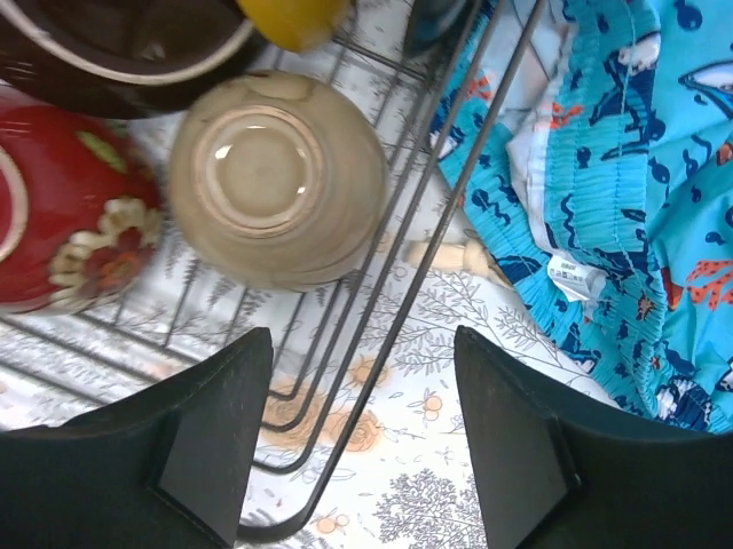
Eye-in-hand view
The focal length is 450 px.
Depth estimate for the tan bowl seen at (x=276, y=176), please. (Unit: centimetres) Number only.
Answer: 18.1
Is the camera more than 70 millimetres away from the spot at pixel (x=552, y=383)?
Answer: yes
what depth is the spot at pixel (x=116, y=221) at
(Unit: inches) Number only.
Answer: 8.1
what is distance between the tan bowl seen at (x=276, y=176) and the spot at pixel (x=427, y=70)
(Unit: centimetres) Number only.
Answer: 13.0
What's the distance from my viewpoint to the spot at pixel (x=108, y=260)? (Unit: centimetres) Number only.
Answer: 20.9
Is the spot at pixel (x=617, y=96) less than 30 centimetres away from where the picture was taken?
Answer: yes
